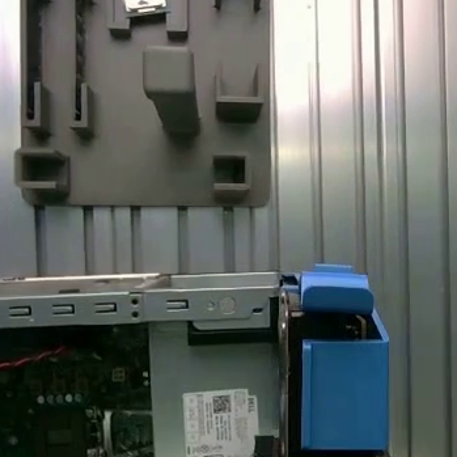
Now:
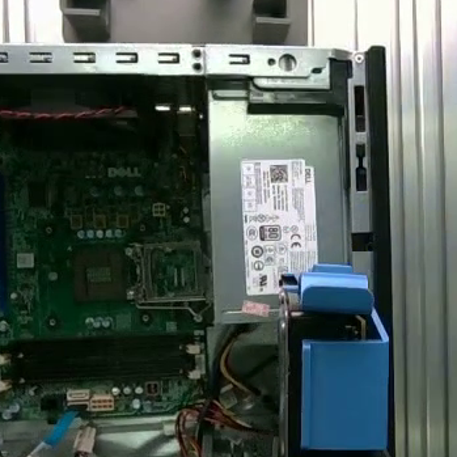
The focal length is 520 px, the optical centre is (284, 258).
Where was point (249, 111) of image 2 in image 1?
[190, 343]
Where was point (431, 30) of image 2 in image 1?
[396, 174]
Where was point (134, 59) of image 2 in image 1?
[70, 310]
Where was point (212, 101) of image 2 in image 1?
[152, 335]
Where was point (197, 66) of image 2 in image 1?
[134, 313]
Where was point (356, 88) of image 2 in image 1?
hidden
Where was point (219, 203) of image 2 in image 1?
[161, 436]
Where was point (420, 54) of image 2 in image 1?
[385, 198]
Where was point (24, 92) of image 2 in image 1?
out of view
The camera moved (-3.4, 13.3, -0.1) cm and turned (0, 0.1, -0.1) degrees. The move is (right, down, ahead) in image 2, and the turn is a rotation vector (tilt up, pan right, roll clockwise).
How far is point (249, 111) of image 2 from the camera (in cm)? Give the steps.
Same point in image 1: (190, 343)
Lens distortion: small
Without the rotation = (190, 343) rotated by (0, -0.1, 0.1) degrees = (189, 343)
Parallax in y = 343 - 111 = 232 px
Pixels from centre = 343 - 258 = 85 px
Depth = (focal length * move down - pixels from centre * move ahead) / parallax = (520 * 13.3 - 85 * (-0.1)) / 232 = (6916 - (-8.5)) / 232 = 6924.5 / 232 = 29.8 cm
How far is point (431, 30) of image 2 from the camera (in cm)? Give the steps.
Same point in image 1: (396, 174)
Lens distortion: small
Without the rotation = (396, 174) rotated by (0, -0.1, 0.1) degrees = (395, 174)
Parallax in y = 174 - 30 = 144 px
Pixels from centre = 174 - 258 = -84 px
Depth = (focal length * move down - pixels from centre * move ahead) / parallax = (520 * 13.3 - (-84) * (-0.1)) / 144 = (6916 - 8.4) / 144 = 6907.6 / 144 = 48.0 cm
